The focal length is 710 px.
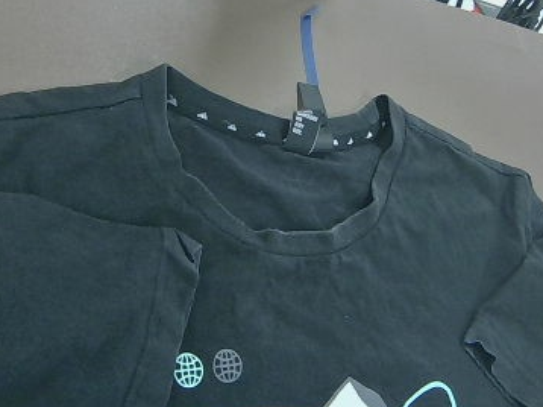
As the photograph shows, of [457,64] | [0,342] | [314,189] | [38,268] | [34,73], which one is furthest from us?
[457,64]

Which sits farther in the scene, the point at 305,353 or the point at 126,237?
the point at 305,353

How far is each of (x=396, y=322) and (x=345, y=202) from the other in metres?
0.08

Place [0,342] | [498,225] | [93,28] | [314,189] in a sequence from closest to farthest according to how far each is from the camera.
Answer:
[0,342] → [93,28] → [314,189] → [498,225]

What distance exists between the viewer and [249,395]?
1.273 feet

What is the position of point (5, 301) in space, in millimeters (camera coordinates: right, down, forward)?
(-120, 44, 325)

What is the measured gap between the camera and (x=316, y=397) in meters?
0.41

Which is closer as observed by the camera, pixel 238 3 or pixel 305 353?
pixel 305 353

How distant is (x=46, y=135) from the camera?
0.38 meters

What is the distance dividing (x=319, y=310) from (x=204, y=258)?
80 millimetres

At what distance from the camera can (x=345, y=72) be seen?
0.52 metres

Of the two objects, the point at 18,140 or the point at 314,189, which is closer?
the point at 18,140

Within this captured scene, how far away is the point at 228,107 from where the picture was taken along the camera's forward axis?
1.473ft

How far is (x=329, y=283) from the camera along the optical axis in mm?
442

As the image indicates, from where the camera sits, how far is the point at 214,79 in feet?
1.50

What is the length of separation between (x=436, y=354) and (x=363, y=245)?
0.09 meters

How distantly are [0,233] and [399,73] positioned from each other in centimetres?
34.1

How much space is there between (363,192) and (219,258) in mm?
129

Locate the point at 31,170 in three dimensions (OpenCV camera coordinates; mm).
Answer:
(-124, -17, 366)

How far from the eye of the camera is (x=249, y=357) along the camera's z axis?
15.57 inches

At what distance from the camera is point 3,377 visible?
1.028ft

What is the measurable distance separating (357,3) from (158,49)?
0.19 metres

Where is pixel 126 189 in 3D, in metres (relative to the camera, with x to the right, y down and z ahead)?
(-0.080, -0.008, 0.391)
